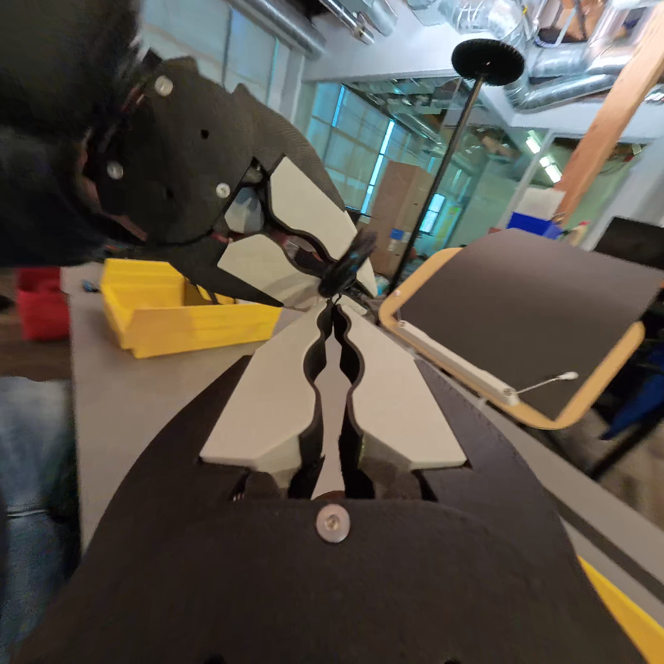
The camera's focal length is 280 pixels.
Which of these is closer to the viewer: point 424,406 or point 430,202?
Point 424,406.
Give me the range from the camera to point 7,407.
Around 0.343 m.
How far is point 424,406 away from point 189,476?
Around 0.060 m.
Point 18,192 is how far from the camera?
Around 0.170 m.
